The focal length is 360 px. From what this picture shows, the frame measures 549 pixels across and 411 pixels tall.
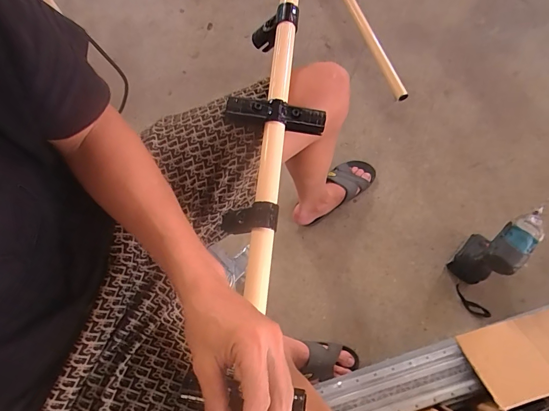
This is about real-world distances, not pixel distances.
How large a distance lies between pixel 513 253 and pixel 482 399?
0.915 feet

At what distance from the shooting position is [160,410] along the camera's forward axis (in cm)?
39.2

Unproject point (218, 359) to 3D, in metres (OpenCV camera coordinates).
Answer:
(-0.045, 0.123, 0.289)

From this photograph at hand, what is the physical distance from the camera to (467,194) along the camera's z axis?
0.975 metres

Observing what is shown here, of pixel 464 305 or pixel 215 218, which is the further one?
pixel 464 305

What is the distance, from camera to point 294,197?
924mm

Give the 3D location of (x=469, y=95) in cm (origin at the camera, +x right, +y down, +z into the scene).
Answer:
(56.7, -32.0, 105.6)

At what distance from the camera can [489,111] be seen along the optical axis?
105.0cm

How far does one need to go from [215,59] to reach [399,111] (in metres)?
0.588

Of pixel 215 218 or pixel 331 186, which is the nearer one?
pixel 215 218

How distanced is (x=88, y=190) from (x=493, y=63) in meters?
1.167

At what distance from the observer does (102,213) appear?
15.77 inches

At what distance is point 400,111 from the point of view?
1.058 m

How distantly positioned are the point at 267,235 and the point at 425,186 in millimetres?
712

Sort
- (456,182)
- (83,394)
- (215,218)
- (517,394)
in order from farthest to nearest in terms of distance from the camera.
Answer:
(456,182) > (517,394) > (215,218) > (83,394)

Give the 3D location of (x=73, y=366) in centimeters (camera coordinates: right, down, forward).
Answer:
(-21.1, 17.0, 38.2)

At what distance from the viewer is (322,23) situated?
118.5cm

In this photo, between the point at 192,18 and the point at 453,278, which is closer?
the point at 453,278

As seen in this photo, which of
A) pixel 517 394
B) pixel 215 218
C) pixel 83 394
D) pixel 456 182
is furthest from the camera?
pixel 456 182

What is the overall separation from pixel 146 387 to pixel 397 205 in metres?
0.775

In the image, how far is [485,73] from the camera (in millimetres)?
1066

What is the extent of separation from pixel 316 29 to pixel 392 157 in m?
0.535

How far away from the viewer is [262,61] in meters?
1.102
